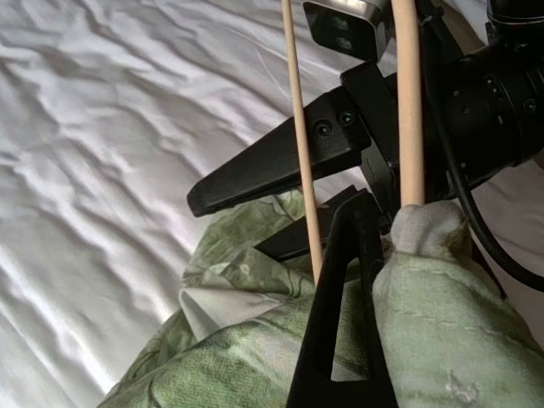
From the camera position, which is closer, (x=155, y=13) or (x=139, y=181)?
(x=139, y=181)

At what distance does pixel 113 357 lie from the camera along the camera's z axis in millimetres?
437

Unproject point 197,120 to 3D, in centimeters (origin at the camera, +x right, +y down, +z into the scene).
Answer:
(-7.3, -8.4, 59.3)

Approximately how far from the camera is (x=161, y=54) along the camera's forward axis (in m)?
0.64

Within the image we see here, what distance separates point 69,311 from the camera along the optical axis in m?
0.46

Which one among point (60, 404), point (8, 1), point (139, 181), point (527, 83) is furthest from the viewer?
point (8, 1)

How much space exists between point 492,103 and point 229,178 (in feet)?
0.40

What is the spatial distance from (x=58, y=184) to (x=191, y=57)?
0.21 metres

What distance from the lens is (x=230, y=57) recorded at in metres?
0.65

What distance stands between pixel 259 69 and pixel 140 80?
13.0 centimetres

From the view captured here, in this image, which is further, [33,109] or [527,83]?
[33,109]

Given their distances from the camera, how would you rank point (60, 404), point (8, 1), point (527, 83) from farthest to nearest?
1. point (8, 1)
2. point (60, 404)
3. point (527, 83)

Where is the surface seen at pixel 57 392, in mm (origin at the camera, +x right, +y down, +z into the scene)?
(-154, 138, 421)

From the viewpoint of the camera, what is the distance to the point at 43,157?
0.55 m

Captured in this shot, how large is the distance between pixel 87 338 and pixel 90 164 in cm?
17.5

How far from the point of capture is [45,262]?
0.48 meters

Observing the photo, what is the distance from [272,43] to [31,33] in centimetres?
25.7

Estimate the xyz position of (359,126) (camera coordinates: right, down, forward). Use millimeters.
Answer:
(40, -35, 250)

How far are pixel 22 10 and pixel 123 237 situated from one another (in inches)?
12.40

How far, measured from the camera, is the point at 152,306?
46.6 cm

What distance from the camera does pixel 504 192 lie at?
1.955 feet

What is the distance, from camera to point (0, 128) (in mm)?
558

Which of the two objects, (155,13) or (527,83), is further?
(155,13)
